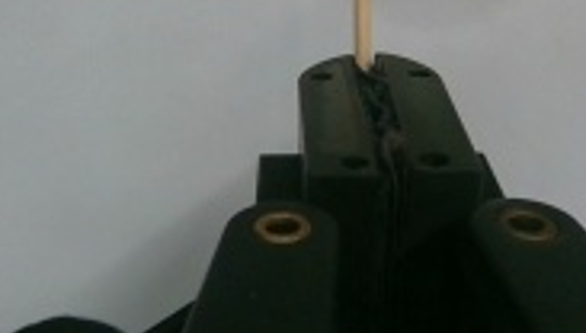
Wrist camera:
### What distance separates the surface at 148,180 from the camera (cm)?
16.3 centimeters

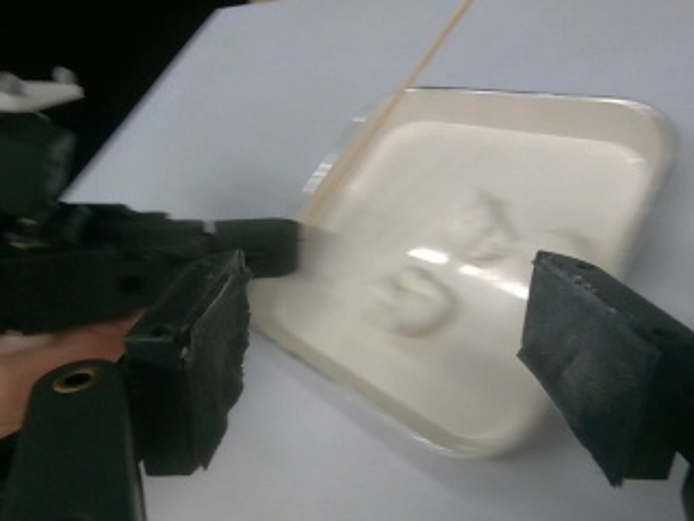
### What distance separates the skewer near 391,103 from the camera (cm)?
25.6 centimeters

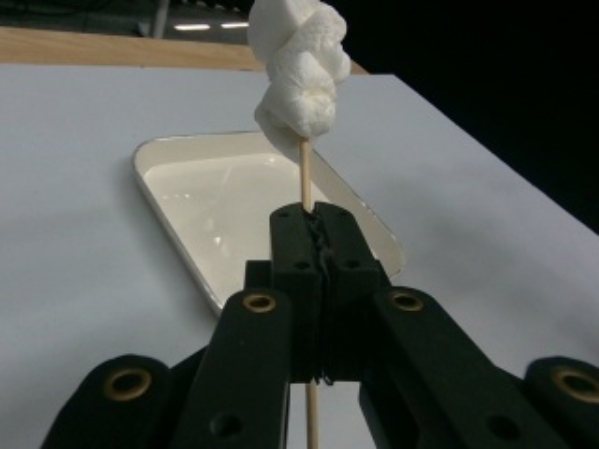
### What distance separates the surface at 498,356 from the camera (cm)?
27.9 centimeters

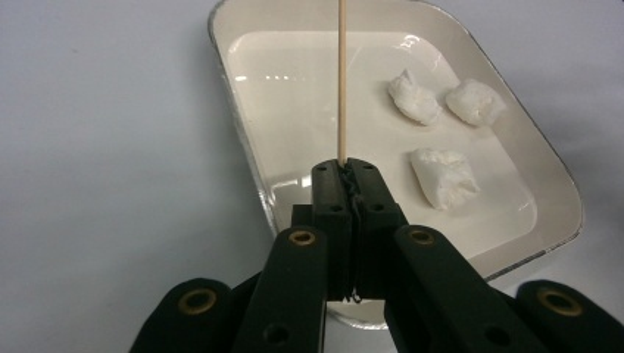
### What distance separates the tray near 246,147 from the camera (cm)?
11.1 centimeters

